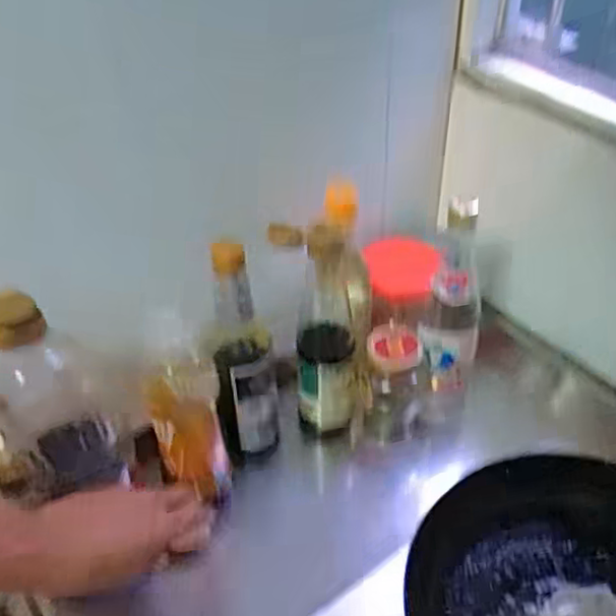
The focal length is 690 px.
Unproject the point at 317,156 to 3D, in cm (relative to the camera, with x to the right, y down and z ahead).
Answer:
(1.1, -15.1, 70.9)

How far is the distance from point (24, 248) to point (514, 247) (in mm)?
556

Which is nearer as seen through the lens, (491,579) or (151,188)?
(491,579)

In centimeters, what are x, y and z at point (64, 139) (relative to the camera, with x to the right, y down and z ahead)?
(-22.2, -15.3, 67.1)

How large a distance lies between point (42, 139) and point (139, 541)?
38.8 cm

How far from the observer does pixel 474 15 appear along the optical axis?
2.490 feet

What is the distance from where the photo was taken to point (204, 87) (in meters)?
0.586

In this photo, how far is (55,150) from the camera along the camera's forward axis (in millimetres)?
688

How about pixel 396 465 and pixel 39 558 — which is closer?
pixel 39 558

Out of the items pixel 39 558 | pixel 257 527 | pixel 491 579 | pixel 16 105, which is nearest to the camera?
pixel 39 558

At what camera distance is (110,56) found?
0.538 meters

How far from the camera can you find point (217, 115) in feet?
2.070

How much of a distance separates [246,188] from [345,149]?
114 mm

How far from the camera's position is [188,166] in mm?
711

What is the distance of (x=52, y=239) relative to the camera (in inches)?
32.16

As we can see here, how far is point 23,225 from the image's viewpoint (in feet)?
2.610

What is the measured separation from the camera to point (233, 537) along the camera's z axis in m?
0.695

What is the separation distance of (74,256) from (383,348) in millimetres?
383

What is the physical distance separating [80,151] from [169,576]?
1.356ft

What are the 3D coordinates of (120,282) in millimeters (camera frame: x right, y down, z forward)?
(-225, -30, 862)

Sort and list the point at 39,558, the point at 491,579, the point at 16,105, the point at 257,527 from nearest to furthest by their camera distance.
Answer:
the point at 39,558
the point at 491,579
the point at 16,105
the point at 257,527

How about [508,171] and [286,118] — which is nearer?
[286,118]

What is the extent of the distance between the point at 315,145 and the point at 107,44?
0.755 ft
